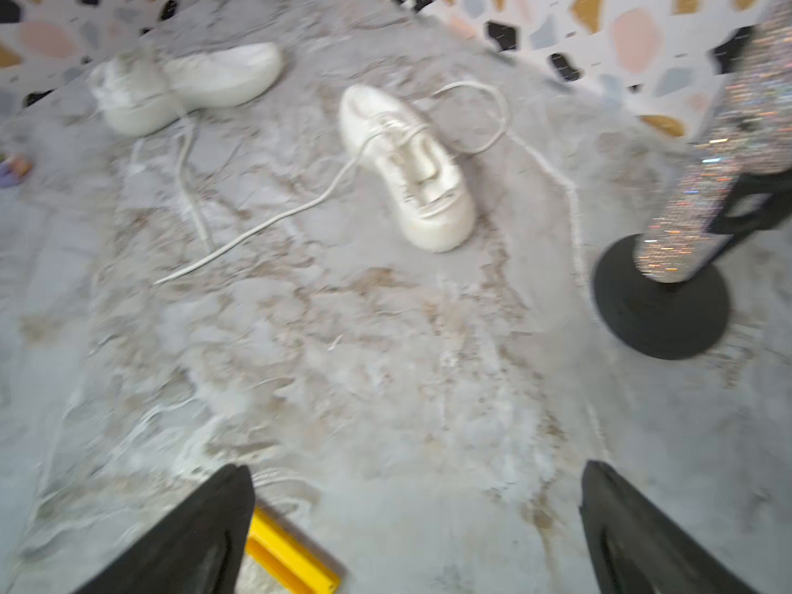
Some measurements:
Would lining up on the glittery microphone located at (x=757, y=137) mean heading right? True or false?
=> True
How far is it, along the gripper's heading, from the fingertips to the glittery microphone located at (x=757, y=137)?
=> 9.5 centimeters
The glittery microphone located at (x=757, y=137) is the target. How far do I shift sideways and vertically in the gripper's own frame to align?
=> 13.9 centimeters to the right, 6.8 centimeters up
